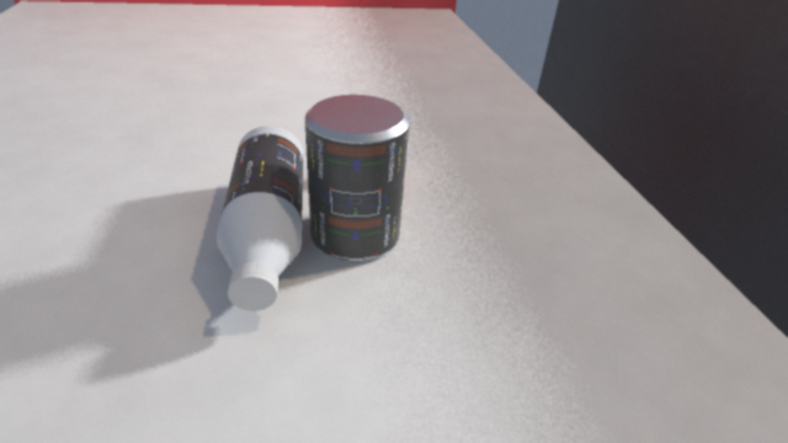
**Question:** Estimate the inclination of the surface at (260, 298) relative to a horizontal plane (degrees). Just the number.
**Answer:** 90

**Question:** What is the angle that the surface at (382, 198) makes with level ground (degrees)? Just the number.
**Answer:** 90

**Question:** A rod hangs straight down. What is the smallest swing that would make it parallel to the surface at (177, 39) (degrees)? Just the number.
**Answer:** 90

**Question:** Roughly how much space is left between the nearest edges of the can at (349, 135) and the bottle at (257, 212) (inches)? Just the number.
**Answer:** 0.2

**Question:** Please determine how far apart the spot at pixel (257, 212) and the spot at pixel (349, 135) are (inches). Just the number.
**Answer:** 3.2

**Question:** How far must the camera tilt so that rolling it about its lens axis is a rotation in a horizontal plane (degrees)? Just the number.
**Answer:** 54

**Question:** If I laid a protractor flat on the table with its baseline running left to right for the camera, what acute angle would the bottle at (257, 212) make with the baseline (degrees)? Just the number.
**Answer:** 83

